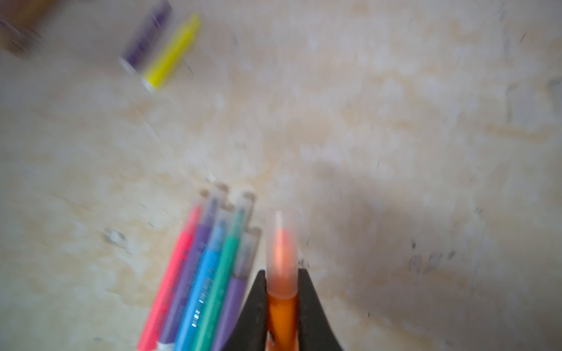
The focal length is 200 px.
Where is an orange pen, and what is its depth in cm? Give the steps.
Position in the image: (276, 279)
Edge pixels: (266, 280), (297, 280)
Span in pixels = 297 − 266 = 31 px
True span ≈ 1.3 cm
Depth = focal length × true span ÷ span in pixels = 200 × 1.3 ÷ 31 = 8.4 cm
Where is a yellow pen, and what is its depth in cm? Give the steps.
Position in the image: (162, 66)
Edge pixels: (147, 88), (198, 16)
Span in pixels = √((198 − 147)² + (88 − 16)²) = 88 px
True span ≈ 13.1 cm
Depth = focal length × true span ÷ span in pixels = 200 × 13.1 ÷ 88 = 29.8 cm
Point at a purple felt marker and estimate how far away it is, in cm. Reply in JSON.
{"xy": [149, 32], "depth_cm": 29.1}
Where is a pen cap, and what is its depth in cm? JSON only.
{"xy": [250, 238], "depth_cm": 19.3}
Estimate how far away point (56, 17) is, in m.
0.354
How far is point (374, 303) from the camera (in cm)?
16.4
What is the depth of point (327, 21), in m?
0.266
